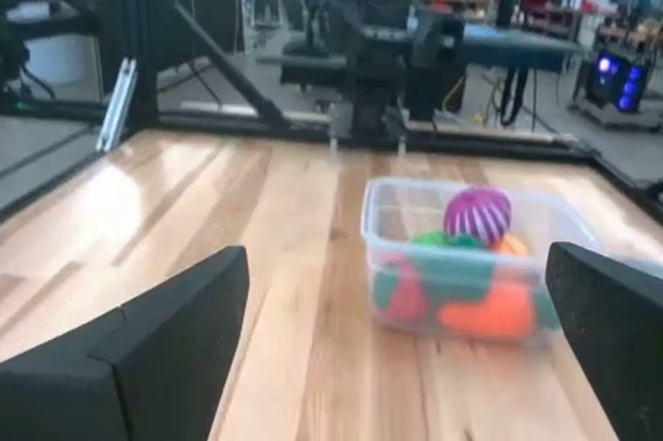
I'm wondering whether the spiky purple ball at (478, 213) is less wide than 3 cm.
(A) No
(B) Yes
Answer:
A
